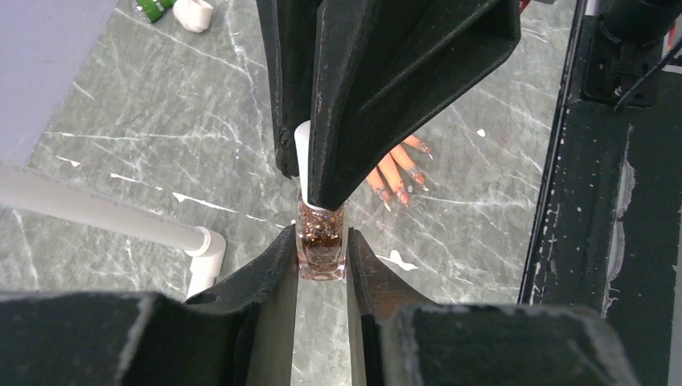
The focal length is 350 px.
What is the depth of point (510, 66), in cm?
42.3
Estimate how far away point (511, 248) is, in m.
0.362
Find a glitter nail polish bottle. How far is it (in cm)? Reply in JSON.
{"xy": [320, 224], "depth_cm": 13.4}
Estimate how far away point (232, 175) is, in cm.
45.1
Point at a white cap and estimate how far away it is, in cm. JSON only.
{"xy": [192, 22], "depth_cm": 51.0}
